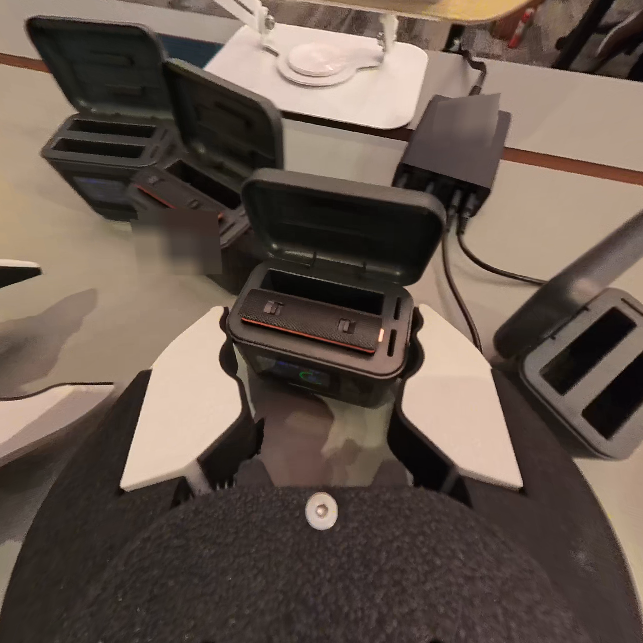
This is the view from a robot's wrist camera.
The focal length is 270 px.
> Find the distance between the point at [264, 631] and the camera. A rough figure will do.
Approx. 0.04 metres
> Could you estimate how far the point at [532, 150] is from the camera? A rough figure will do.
Approx. 0.25 metres
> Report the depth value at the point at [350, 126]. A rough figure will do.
Approx. 0.26 metres
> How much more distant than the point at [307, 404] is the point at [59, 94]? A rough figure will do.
Approx. 0.12 metres
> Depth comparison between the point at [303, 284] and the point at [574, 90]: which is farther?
The point at [574, 90]
